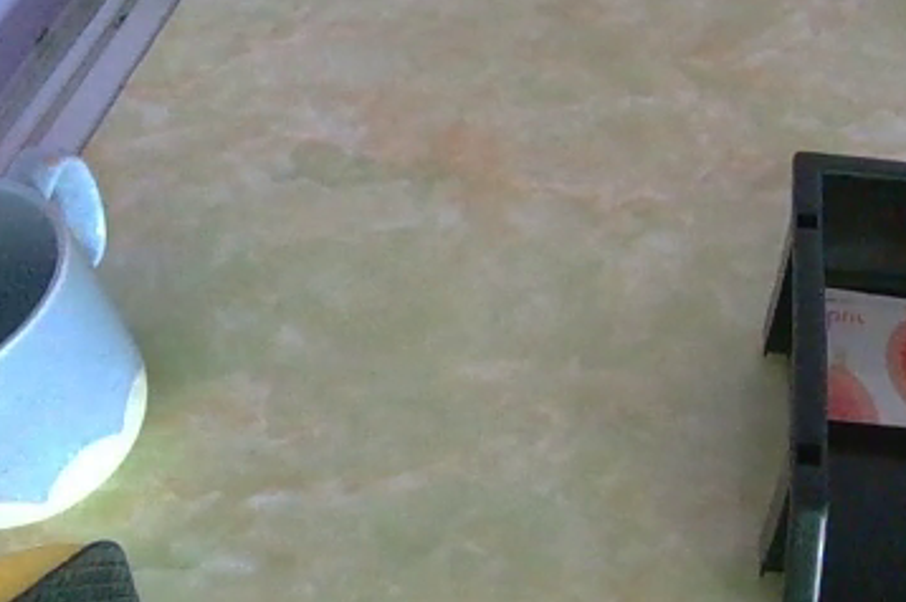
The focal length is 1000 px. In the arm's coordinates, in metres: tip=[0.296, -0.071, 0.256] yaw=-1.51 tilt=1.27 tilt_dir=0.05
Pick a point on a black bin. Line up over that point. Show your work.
Black bin: pixel (808, 507)
Spot straight below the gripper: below the image
Error right in the image: about 0.057 m
Error up in the image: about 0.089 m
Image right, in the arm's axes = (cos(yaw), sin(yaw)) = (cos(-1.51), sin(-1.51)) = (0.061, -0.998)
Image up, in the arm's axes = (-sin(yaw), cos(yaw)) = (0.998, 0.061)
Move = error right * image right + error up * image up = 0.057 * (0.061, -0.998) + 0.089 * (0.998, 0.061) = (0.092, -0.051) m
New position = tip + move = (0.296, -0.071) + (0.092, -0.051) = (0.388, -0.122) m
Length of the move = sqrt(0.092^2 + (-0.051)^2) = 0.105 m
Lined up to begin with (within 0.02 m)? 0.105 >= 0.02, so no
